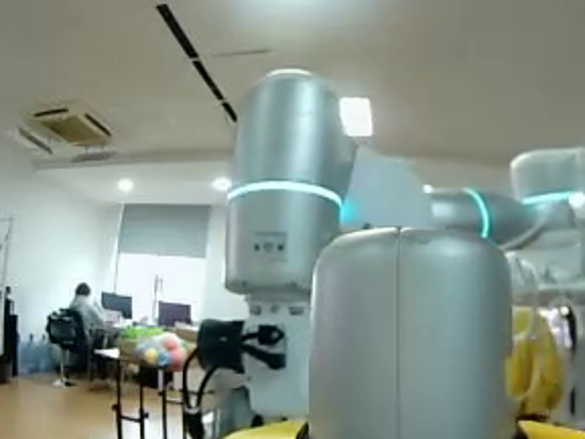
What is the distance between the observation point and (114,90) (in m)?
3.266

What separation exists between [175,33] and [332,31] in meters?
1.001

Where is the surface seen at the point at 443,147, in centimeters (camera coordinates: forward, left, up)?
(377.0, -137.5, 68.3)

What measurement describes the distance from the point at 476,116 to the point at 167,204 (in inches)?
156.16

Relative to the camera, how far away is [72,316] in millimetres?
4546

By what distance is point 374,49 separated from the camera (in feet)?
8.369

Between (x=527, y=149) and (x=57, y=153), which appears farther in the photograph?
(x=57, y=153)

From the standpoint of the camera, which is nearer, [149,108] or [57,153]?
[149,108]

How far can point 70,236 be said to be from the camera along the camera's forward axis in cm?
515.0

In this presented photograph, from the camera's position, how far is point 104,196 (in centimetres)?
556.9

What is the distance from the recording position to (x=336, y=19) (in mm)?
2318

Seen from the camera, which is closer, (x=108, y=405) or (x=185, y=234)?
(x=108, y=405)

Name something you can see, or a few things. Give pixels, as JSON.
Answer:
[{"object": "probe", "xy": [411, 431]}]

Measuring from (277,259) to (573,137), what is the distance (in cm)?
370.8

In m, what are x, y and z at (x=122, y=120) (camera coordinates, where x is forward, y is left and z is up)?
(3.804, 1.655, 0.912)

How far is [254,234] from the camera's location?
327 millimetres

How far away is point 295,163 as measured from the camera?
0.338m

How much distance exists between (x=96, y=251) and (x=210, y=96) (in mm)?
3340
